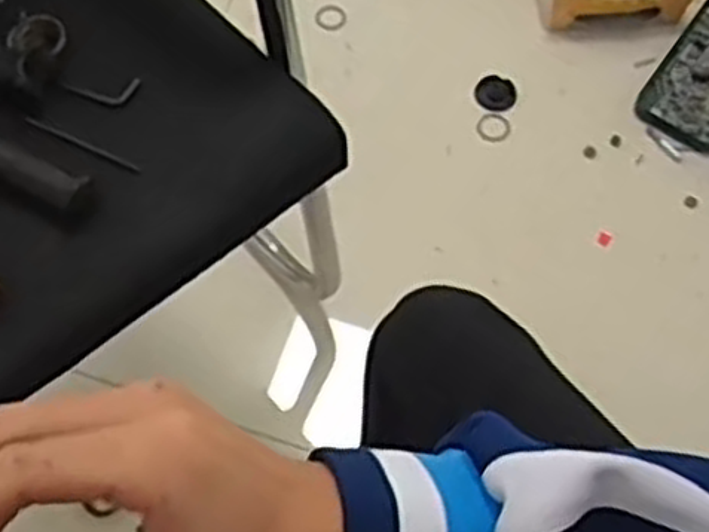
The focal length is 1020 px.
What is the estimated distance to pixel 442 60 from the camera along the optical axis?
1375 millimetres

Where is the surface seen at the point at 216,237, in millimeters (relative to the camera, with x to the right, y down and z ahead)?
(-101, -21, 746)

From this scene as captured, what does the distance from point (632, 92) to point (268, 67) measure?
2.343 ft

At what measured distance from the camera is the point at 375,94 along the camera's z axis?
134.2 centimetres

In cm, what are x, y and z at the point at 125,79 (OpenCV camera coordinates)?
(-17.6, -14.3, 77.7)

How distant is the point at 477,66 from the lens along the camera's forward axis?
4.506ft

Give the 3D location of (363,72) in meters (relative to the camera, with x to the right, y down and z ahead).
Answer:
(0.012, -0.262, 1.365)

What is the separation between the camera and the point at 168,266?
728mm

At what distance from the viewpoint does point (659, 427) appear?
1.236m

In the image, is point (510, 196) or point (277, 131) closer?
point (277, 131)

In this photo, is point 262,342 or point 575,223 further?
point 262,342

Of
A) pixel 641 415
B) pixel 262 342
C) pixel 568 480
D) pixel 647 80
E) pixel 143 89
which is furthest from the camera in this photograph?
pixel 262 342

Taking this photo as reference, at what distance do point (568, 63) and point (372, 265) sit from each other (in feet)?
1.342

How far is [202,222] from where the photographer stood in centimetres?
74.6

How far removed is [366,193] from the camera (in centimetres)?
127.8

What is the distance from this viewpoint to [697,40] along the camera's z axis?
4.557 feet

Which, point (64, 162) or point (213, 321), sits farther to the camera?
point (213, 321)

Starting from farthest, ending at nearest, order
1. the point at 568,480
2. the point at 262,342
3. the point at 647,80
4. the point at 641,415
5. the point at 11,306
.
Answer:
1. the point at 262,342
2. the point at 647,80
3. the point at 641,415
4. the point at 11,306
5. the point at 568,480

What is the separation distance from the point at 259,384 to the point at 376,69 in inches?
20.15

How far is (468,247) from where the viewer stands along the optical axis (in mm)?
1246

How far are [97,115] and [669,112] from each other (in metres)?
0.834

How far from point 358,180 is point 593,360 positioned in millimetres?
361

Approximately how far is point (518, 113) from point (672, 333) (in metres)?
0.339
